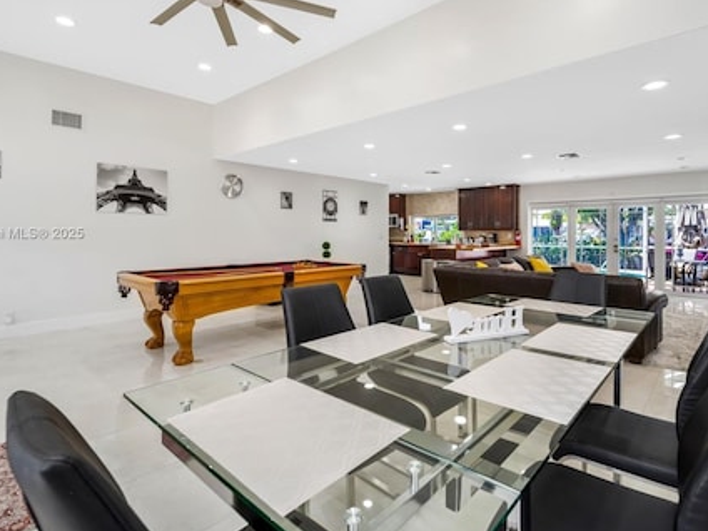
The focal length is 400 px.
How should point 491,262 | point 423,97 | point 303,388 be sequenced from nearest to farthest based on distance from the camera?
1. point 303,388
2. point 423,97
3. point 491,262

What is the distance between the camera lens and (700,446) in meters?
0.99

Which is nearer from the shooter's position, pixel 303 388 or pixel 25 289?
pixel 303 388

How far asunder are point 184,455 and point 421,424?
664mm

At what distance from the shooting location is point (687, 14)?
191cm

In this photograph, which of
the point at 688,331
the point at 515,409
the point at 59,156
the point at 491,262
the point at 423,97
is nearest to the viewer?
the point at 515,409

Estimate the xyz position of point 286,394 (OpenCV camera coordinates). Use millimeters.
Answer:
(-218, 443, 1470)

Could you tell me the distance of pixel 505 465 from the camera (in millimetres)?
1053

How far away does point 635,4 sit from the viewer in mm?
2087

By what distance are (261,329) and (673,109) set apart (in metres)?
5.12

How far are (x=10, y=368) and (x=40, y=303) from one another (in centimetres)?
144

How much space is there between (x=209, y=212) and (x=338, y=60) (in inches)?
137

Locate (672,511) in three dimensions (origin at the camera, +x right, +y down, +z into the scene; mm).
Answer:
(922, 705, 1084)

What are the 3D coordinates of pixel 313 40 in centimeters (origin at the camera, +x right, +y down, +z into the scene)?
(-38, -226, 388)

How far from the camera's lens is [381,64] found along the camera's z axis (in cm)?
362

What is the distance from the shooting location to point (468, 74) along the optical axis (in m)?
2.95

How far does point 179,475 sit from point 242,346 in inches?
91.1

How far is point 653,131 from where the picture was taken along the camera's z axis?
3.85 meters

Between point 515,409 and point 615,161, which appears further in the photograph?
point 615,161

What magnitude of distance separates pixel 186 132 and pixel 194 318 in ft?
11.3

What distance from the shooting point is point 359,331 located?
2.24 metres

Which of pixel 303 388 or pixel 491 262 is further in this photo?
pixel 491 262

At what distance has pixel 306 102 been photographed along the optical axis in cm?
457
